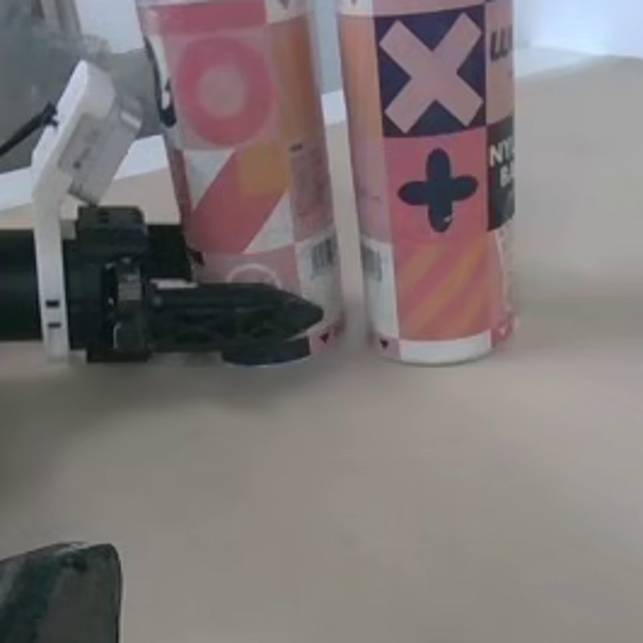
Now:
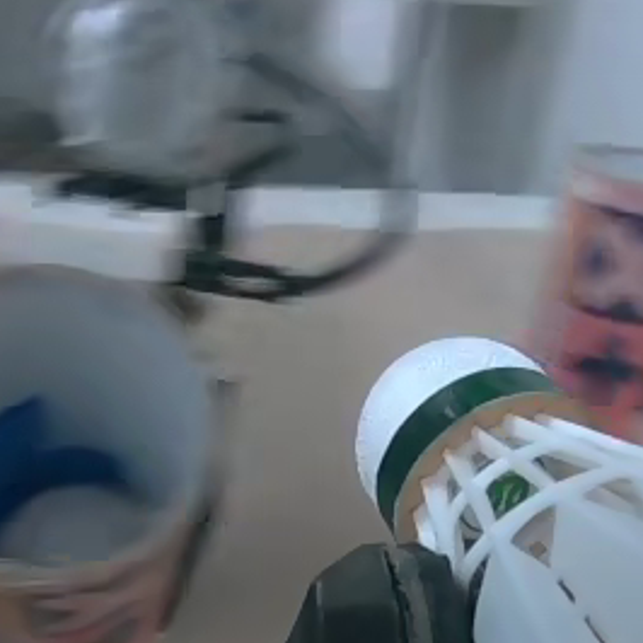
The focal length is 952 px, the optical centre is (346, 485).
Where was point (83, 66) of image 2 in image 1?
moved
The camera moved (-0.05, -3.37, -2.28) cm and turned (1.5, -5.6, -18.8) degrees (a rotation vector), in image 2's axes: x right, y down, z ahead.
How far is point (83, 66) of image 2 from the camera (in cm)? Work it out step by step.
In image 1: it moved, so can't triangulate
Depth by eye: about 28.8 cm
